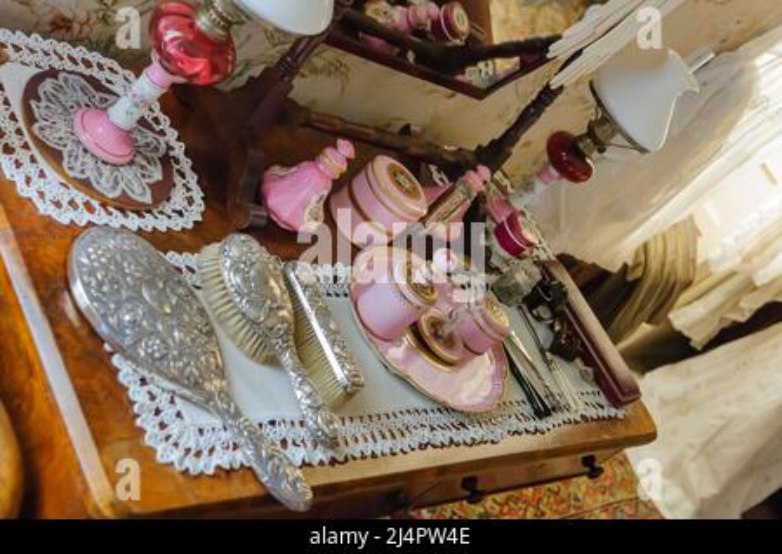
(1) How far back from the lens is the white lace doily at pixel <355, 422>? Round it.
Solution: From the look of it, the white lace doily at pixel <355, 422> is 1.2 m from the camera.
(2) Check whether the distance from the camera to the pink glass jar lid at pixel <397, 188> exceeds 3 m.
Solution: No
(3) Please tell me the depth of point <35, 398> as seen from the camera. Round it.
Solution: The depth at point <35, 398> is 1.0 m.
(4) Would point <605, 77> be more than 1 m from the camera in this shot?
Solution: Yes
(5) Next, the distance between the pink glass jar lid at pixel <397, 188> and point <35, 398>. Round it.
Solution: The distance separating the pink glass jar lid at pixel <397, 188> and point <35, 398> is roughly 0.5 m.
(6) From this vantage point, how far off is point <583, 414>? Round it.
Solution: Seen from the camera, point <583, 414> lies at a depth of 1.4 m.
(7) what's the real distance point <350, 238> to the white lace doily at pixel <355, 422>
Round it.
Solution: As the crow flies, point <350, 238> to the white lace doily at pixel <355, 422> is 0.3 m.
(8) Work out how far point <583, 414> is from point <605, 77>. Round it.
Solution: Measured in 3D, the distance from point <583, 414> to point <605, 77> is 0.4 m.
